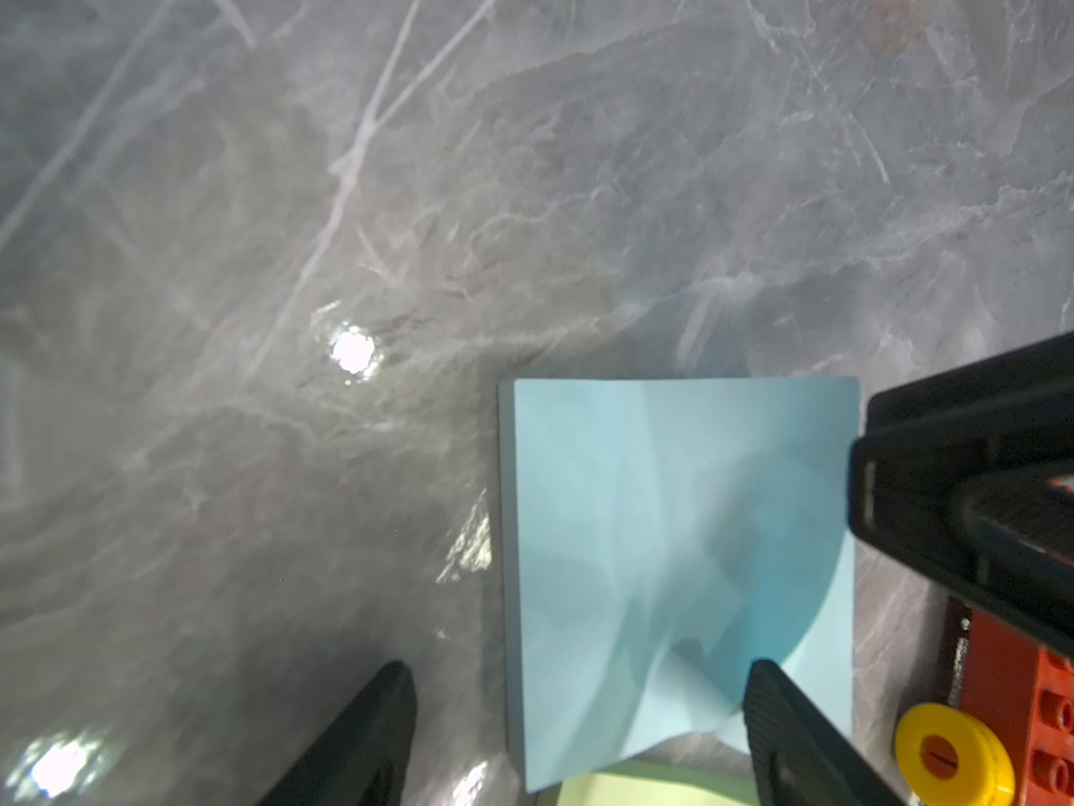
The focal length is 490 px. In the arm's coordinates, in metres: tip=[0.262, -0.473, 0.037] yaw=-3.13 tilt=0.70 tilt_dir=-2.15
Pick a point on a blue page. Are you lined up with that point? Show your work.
Blue page: at (679, 556)
Going straight down, the gripper lands at: (570, 674)
Error right in the picture: about 0.025 m
Error up in the picture: about 0.021 m
Picture right, in the arm's axes = (cos(yaw), sin(yaw)) = (cos(-3.13), sin(-3.13)) = (-1.000, -0.012)
Picture up, in the arm's axes = (-sin(yaw), cos(yaw)) = (0.012, -1.000)
Move = error right * picture right + error up * picture up = 0.025 * (-1.000, -0.012) + 0.021 * (0.012, -1.000) = (-0.025, -0.021) m
New position = tip + move = (0.262, -0.473) + (-0.025, -0.021) = (0.237, -0.494) m
Distance to move = sqrt((-0.025)^2 + (-0.021)^2) = 0.033 m
Lined up (within 0.02 m)? 0.033 >= 0.02, so no
